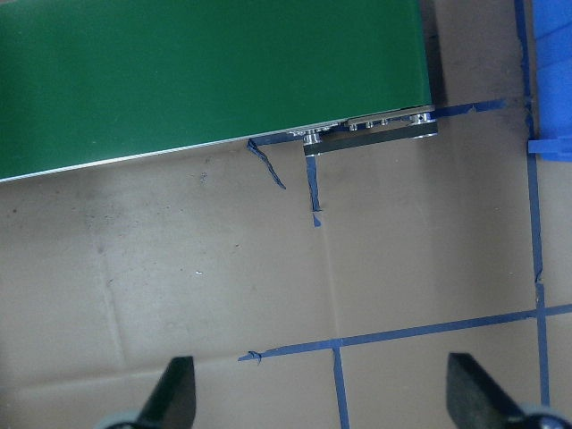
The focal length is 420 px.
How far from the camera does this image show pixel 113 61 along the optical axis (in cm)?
36.7

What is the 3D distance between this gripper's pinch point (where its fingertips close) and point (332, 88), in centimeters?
27.2

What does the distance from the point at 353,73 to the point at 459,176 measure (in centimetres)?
17.5

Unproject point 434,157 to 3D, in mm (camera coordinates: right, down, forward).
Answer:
(159, -61, 450)

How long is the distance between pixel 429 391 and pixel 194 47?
451 mm

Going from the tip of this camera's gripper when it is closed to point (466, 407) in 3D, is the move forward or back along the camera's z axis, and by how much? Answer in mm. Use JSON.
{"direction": "back", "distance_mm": 32}

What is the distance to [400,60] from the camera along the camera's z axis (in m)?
0.368

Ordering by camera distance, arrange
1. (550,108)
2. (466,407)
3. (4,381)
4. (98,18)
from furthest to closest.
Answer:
(4,381) → (550,108) → (98,18) → (466,407)

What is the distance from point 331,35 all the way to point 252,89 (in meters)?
0.084

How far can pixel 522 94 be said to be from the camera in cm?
44.1

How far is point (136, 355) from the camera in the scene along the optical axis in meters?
0.480

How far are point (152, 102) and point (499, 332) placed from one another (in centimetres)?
44.8

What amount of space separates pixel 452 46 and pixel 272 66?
0.202 m

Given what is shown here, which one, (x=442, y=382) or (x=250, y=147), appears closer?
(x=250, y=147)

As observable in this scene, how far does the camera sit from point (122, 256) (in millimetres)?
463

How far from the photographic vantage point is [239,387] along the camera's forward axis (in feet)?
1.595

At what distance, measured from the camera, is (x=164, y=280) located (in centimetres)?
46.7

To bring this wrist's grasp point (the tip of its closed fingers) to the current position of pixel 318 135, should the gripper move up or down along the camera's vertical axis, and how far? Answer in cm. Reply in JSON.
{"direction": "up", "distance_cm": 13.3}

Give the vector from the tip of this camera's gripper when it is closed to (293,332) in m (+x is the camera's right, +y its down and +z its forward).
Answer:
(-0.005, 0.078, 0.317)

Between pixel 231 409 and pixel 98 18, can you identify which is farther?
pixel 231 409

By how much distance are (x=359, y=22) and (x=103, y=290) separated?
0.386 m

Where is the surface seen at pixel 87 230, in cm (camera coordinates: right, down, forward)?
(-22.1, 1.7, 45.8)

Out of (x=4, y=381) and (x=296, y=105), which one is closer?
(x=296, y=105)

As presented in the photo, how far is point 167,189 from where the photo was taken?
45.3 cm

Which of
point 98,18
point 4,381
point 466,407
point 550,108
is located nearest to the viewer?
point 466,407

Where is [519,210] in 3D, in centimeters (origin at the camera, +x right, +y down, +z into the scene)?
(25.6, -0.5, 45.9)

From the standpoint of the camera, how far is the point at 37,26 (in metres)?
0.362
